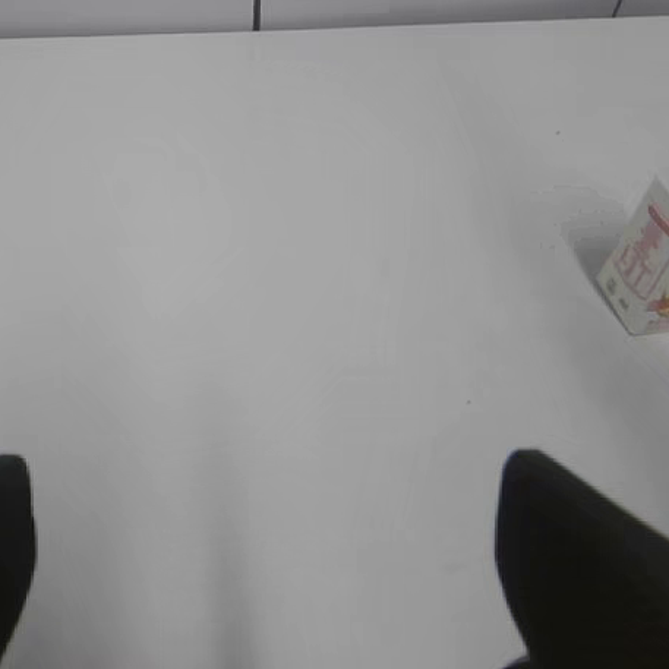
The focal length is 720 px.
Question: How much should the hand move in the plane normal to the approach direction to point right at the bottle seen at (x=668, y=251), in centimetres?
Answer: 23.7 right / 5.1 down

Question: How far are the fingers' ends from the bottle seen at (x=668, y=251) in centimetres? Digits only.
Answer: 38.7

